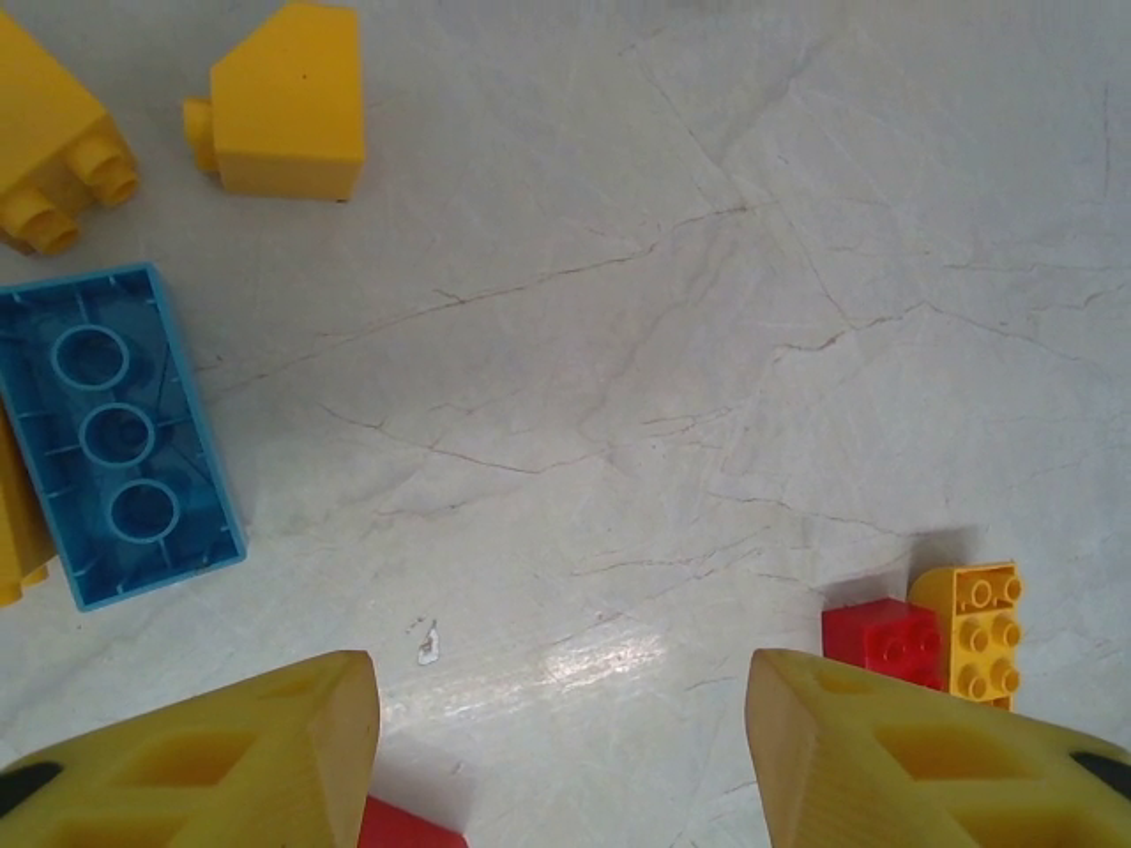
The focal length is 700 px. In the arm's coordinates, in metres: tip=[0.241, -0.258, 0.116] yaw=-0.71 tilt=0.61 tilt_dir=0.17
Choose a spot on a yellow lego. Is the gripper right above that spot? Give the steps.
Yellow lego: at (280, 131)
Where the gripper would land: (407, 563)
Offset right in the image ≈ -0.033 m
Offset up in the image ≈ 0.095 m
Image right, in the arm's axes = (cos(yaw), sin(yaw)) = (cos(-0.71), sin(-0.71)) = (0.758, -0.652)
Image up, in the arm's axes = (-sin(yaw), cos(yaw)) = (0.652, 0.758)
Move = offset right * image right + offset up * image up = -0.033 * (0.758, -0.652) + 0.095 * (0.652, 0.758) = (0.037, 0.094) m
Goal = tip + move = (0.241, -0.258) + (0.037, 0.094) = (0.278, -0.164) m
Distance to move = sqrt(0.037^2 + 0.094^2) = 0.101 m
Lined up (within 0.02 m)? 0.101 >= 0.02, so no
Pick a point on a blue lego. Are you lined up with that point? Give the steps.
Blue lego: at (96, 370)
Where the gripper would land: (407, 563)
Offset right in the image ≈ -0.067 m
Offset up in the image ≈ 0.048 m
Image right, in the arm's axes = (cos(yaw), sin(yaw)) = (cos(-0.71), sin(-0.71)) = (0.758, -0.652)
Image up, in the arm's axes = (-sin(yaw), cos(yaw)) = (0.652, 0.758)
Move = offset right * image right + offset up * image up = -0.067 * (0.758, -0.652) + 0.048 * (0.652, 0.758) = (-0.019, 0.080) m
Goal = tip + move = (0.241, -0.258) + (-0.019, 0.080) = (0.222, -0.178) m
Distance to move = sqrt((-0.019)^2 + 0.080^2) = 0.082 m
Lined up (within 0.02 m)? 0.082 >= 0.02, so no
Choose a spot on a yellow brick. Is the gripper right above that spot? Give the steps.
Yellow brick: at (972, 599)
Where the gripper would land: (407, 563)
Offset right in the image ≈ 0.182 m
Offset up in the image ≈ -0.023 m
Image right, in the arm's axes = (cos(yaw), sin(yaw)) = (cos(-0.71), sin(-0.71)) = (0.758, -0.652)
Image up, in the arm's axes = (-sin(yaw), cos(yaw)) = (0.652, 0.758)
Move = offset right * image right + offset up * image up = 0.182 * (0.758, -0.652) + (-0.023) * (0.652, 0.758) = (0.123, -0.136) m
Goal = tip + move = (0.241, -0.258) + (0.123, -0.136) = (0.364, -0.394) m
Distance to move = sqrt(0.123^2 + (-0.136)^2) = 0.183 m
Lined up (within 0.02 m)? 0.183 >= 0.02, so no
